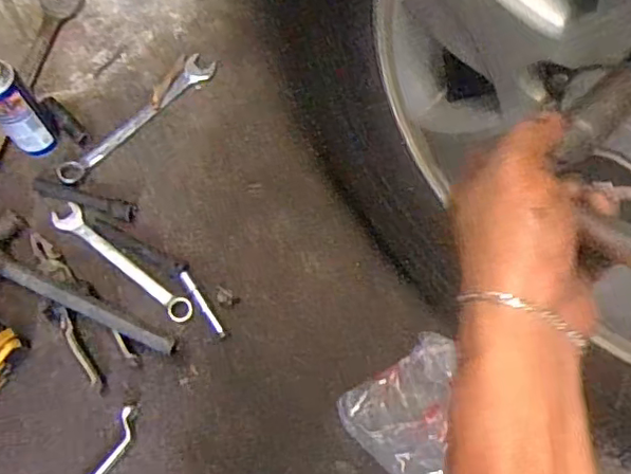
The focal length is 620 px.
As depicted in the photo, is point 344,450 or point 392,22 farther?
point 344,450

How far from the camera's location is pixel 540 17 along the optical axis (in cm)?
36.4

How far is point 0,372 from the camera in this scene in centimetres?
67.0

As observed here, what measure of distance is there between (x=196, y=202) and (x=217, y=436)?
279mm

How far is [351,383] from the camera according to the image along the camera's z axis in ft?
2.24

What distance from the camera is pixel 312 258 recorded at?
0.72 meters

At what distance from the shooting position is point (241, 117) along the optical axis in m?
0.81

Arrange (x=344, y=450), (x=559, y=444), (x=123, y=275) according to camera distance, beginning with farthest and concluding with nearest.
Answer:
(x=123, y=275)
(x=344, y=450)
(x=559, y=444)

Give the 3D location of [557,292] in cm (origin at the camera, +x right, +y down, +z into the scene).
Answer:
(10.0, 2.3, 25.2)

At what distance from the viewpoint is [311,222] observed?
2.434 feet

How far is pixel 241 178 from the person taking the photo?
0.78m

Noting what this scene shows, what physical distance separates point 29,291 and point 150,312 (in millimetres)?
143

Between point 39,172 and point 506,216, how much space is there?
672mm

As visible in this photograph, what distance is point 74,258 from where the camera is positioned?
2.442 feet

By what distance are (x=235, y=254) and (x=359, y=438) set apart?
252 millimetres

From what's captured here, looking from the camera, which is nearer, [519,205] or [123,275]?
[519,205]

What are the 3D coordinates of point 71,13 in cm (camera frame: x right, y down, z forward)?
(-34.8, -31.9, 88.6)

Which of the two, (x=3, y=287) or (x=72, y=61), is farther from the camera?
(x=72, y=61)

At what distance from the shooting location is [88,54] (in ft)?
2.81

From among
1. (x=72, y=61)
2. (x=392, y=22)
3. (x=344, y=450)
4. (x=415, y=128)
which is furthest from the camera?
(x=72, y=61)

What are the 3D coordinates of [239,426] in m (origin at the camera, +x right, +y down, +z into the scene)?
(-0.082, 0.206, 0.672)

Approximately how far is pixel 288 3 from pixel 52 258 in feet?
1.37

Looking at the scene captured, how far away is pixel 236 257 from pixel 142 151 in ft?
0.64
